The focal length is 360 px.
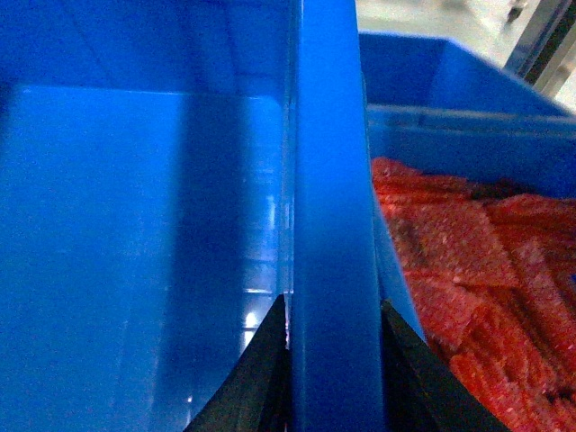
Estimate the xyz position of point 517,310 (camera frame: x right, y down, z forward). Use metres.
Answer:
(0.218, 0.085, 0.350)

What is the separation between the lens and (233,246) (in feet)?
0.77

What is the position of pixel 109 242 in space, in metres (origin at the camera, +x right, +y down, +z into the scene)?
(-0.119, 0.012, 0.231)

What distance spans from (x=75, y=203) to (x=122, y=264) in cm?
5.7

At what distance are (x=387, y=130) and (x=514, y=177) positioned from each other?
21.9cm

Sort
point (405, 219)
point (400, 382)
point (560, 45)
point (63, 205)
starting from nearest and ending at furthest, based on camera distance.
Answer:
point (400, 382)
point (63, 205)
point (405, 219)
point (560, 45)

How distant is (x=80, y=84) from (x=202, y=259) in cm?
16.8

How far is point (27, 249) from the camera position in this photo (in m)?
0.23

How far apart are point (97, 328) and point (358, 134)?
19.8 cm

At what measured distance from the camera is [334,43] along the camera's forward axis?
0.09 m

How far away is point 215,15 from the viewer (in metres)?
0.21

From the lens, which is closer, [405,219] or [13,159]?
[13,159]

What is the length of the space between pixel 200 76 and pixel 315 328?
0.24m

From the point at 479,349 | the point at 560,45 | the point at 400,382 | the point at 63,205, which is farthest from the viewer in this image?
the point at 560,45

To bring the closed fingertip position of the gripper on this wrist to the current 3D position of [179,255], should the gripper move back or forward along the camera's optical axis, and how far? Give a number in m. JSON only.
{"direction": "forward", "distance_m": 0.129}

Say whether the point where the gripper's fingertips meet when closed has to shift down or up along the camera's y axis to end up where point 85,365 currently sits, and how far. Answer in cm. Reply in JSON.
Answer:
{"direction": "down", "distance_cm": 5.7}

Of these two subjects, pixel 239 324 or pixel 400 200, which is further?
pixel 400 200

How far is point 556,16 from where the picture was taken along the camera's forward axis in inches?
25.67

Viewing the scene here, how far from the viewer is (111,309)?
0.702ft

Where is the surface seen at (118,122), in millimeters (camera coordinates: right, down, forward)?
(-130, -74, 264)

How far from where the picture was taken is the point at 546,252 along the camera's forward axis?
406mm

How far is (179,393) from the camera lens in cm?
19.6

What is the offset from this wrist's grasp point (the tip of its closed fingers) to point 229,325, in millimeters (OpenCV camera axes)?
(-47, 37, 111)

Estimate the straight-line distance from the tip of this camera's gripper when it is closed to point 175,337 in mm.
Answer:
140

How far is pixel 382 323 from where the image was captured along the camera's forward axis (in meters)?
0.08

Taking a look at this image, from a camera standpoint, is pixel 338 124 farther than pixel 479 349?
No

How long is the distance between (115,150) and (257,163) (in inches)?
4.04
